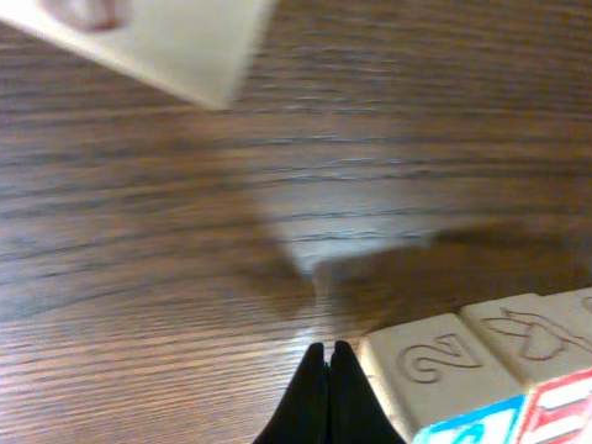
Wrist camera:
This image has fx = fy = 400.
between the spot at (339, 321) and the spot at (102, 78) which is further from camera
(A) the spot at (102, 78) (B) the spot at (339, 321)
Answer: (B) the spot at (339, 321)
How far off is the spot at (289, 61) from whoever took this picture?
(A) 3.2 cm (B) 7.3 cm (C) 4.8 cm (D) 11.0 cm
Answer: (B) 7.3 cm
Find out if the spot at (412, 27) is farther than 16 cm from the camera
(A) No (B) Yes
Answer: (A) No
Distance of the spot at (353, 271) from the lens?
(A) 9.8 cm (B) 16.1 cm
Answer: (A) 9.8 cm
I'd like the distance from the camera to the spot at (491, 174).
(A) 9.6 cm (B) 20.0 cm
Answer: (A) 9.6 cm
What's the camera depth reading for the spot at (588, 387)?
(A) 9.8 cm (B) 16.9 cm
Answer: (A) 9.8 cm
